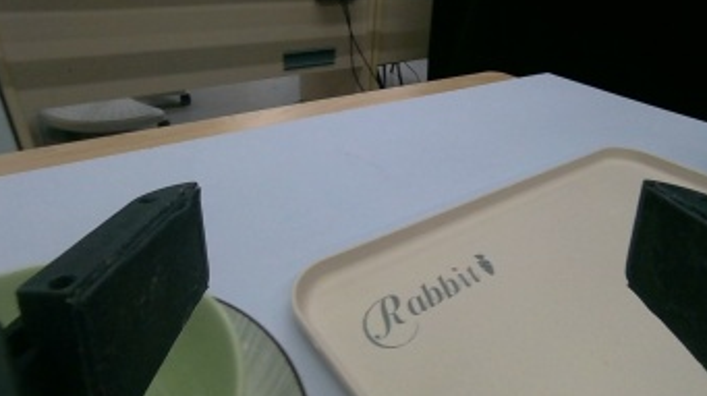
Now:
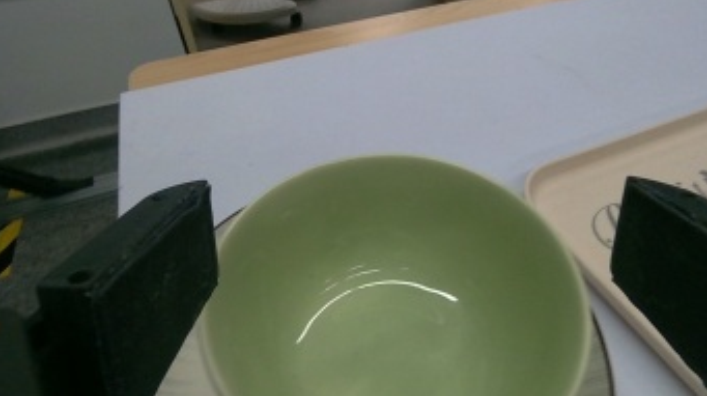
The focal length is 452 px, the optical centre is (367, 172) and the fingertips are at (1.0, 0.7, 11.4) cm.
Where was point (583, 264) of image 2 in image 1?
[339, 368]
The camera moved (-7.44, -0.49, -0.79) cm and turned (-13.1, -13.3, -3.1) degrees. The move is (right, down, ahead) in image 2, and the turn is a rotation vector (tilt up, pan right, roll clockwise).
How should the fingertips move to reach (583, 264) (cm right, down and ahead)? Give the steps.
Match in image 1: (339, 368)
Lens distortion: small
Without the rotation = (339, 368) rotated by (13.1, 13.3, 3.1) degrees = (436, 257)
Disparity in x = 436 - 583 = -147 px
Pixels from centre = 436 - 367 = 69 px
Depth = (focal length × move right - pixels from centre × move ahead) / disparity = (452 × (-7.44) - 69 × (-0.79)) / (-147) = (-3362.88 - (-54.51)) / (-147) = -3308.37 / (-147) = 22.5 cm
Right of the camera = (x - centre x) × depth / focal length = (583 - 367) × 22.5 / 452 = 10.8 cm
Down from the camera = (y - centre y) × depth / focal length = (264 - 172) × 22.5 / 452 = 4.6 cm
Offset = (right, down, depth) - fingertips = (10.8, 4.6, 22.5) - (1.0, 0.7, 11.4) = (9.8, 3.9, 11.1) cm
Between the fingers? no
